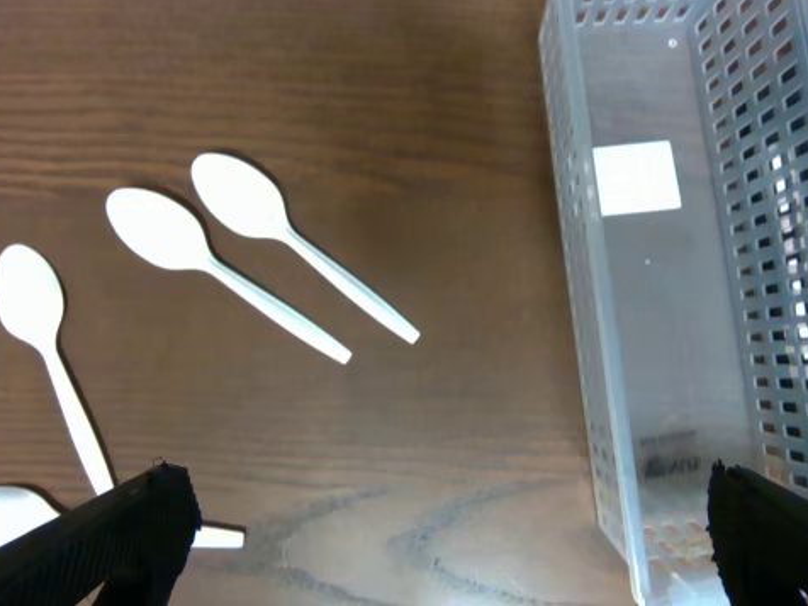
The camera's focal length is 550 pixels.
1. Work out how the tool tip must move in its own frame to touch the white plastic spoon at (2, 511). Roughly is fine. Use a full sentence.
In gripper coordinates, the offset from the fingertips to the white plastic spoon at (2, 511) is 253 mm to the left, 173 mm down and 156 mm forward.
